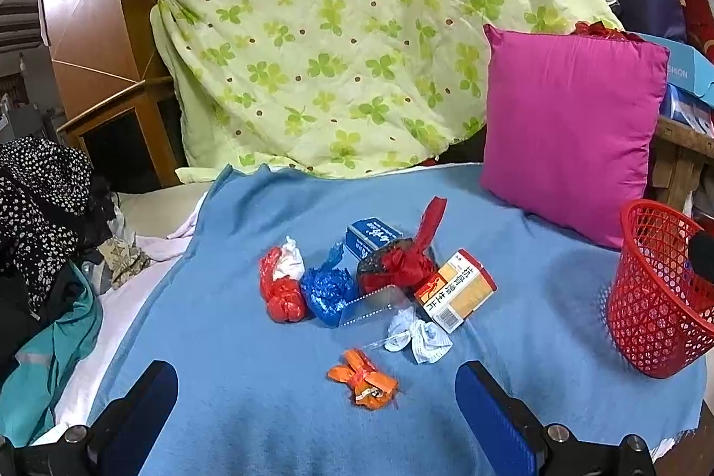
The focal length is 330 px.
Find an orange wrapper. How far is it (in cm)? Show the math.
Pixel: (363, 379)
Edge pixels: (351, 396), (376, 367)
Apparent size = sqrt((376 - 351)**2 + (396 - 367)**2) = 38 px
Physical size ~ 4.0 cm
Depth = focal length * physical size / apparent size = 330 * 4.0 / 38 = 34.7 cm
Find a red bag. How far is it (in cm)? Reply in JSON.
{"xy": [281, 291], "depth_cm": 46.3}
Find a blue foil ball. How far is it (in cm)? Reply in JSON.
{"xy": [328, 294], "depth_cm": 40.9}
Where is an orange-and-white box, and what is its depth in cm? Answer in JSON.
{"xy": [456, 290], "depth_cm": 33.4}
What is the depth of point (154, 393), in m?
0.089
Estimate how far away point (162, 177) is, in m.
1.034
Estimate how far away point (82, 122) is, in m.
0.887
